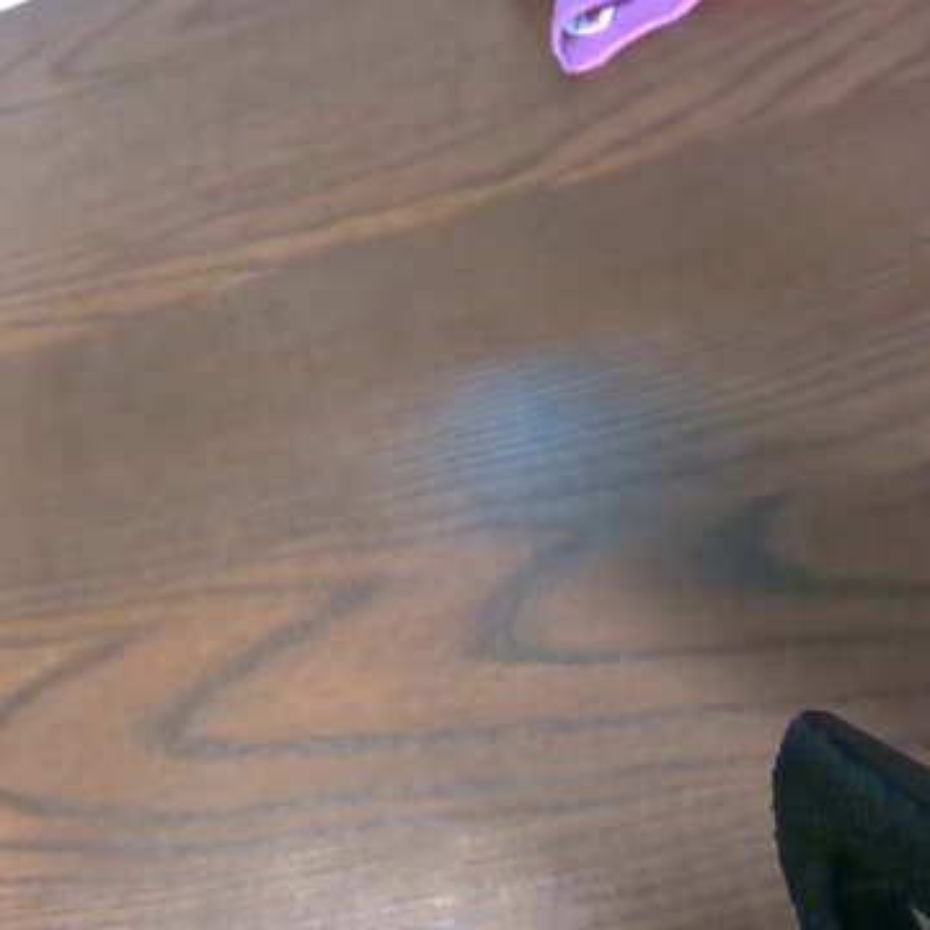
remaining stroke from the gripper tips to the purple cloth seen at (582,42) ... 16 inches.
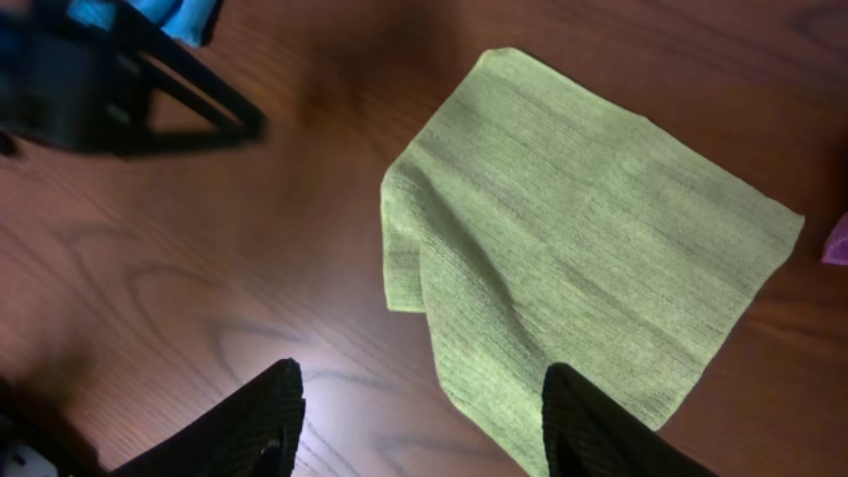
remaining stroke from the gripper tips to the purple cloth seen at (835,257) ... 9 inches.
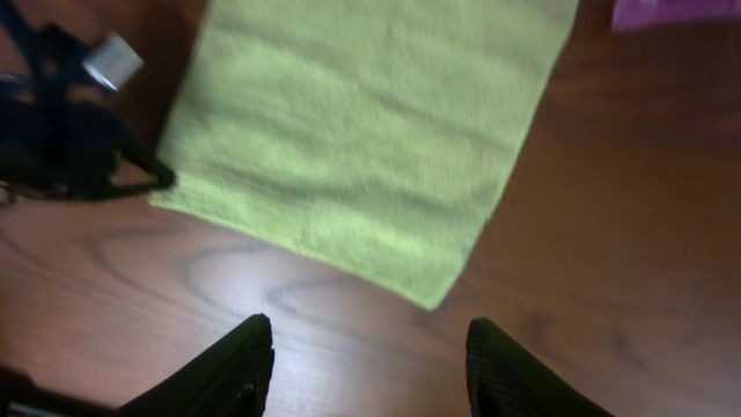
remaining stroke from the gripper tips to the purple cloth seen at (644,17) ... 10 inches.
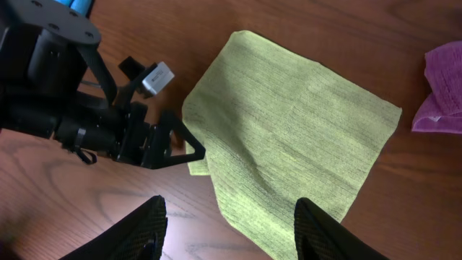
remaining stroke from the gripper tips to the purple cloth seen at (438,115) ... 9 inches.
